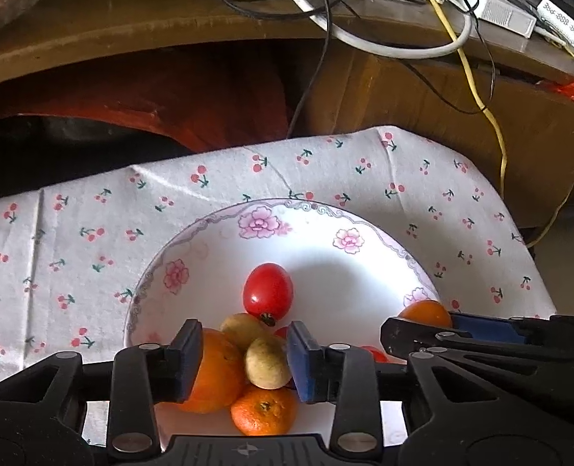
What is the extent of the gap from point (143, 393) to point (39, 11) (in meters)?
0.276

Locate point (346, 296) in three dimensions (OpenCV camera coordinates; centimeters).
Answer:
(3.8, 4.1, 24.1)

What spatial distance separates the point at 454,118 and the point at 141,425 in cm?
36.2

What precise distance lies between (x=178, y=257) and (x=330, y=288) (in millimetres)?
97

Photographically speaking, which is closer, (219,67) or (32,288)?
(32,288)

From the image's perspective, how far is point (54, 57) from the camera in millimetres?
178

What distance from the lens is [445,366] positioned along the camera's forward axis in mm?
89

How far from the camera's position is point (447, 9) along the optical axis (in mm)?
343

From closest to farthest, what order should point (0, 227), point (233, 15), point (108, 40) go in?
point (108, 40) < point (233, 15) < point (0, 227)

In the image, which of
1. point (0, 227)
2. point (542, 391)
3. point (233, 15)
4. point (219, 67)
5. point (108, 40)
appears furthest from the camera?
point (219, 67)

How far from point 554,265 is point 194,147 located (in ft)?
2.516

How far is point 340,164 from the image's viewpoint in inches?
11.72

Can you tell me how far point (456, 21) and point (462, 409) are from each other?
37.2 centimetres

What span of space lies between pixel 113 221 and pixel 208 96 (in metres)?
0.154

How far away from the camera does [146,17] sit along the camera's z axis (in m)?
0.198

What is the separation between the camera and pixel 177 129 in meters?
0.301

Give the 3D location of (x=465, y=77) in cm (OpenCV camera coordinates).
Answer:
(16.4, -14.0, 29.9)

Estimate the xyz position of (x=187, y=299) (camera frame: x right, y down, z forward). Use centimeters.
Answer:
(-5.9, 3.9, 21.9)

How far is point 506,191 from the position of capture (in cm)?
43.2

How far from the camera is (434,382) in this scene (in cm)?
8.0

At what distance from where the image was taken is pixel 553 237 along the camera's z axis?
2.364 ft

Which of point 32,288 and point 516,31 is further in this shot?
point 516,31
